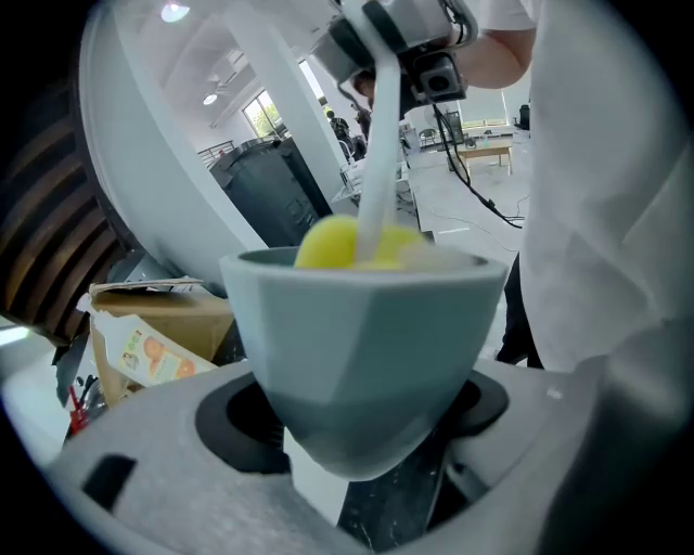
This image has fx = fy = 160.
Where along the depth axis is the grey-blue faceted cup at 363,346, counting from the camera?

About 3.8 cm

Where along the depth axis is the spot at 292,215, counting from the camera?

About 98.1 cm

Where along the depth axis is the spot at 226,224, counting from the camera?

About 57.7 cm

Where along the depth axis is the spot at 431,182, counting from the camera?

About 240.1 cm

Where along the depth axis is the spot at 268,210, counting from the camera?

About 85.0 cm

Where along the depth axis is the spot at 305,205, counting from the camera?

About 112.9 cm

